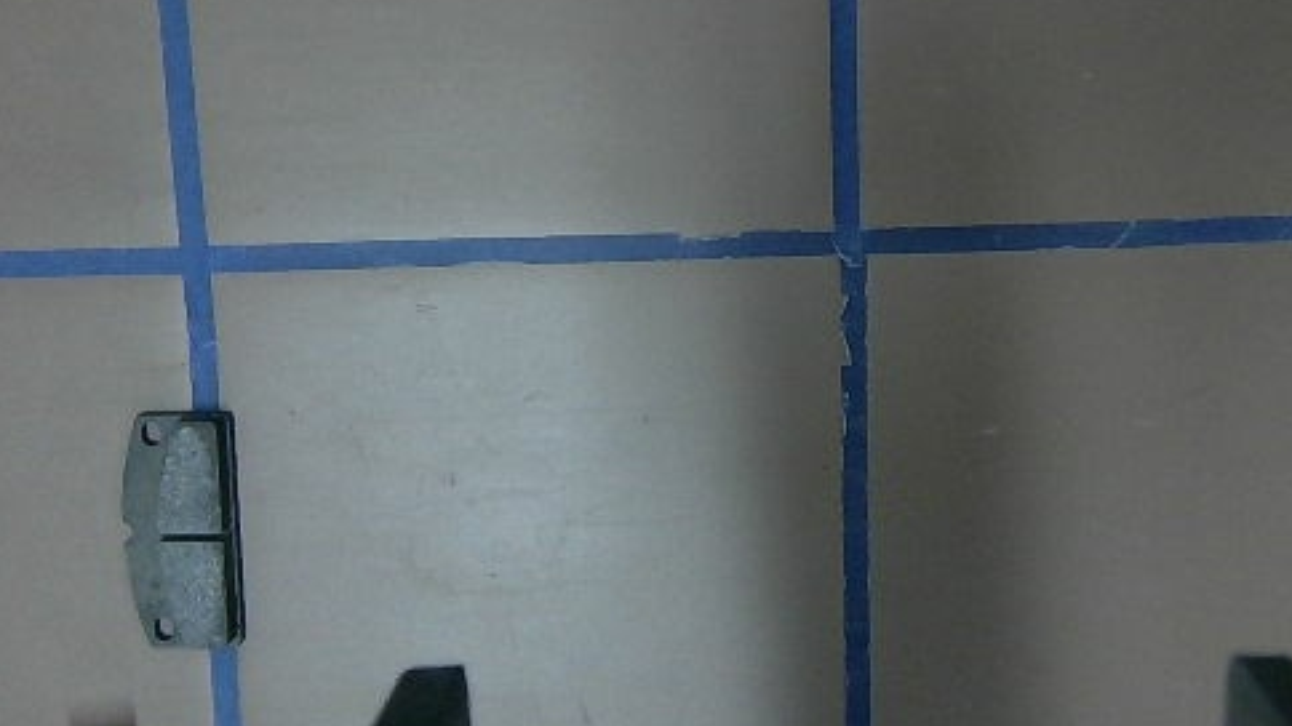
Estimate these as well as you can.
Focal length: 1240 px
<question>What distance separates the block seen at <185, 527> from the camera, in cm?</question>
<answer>45.5cm, roughly.</answer>
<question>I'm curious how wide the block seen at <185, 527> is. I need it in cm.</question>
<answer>4.3cm wide.</answer>
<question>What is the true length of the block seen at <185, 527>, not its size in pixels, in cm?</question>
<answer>9.0cm or so.</answer>
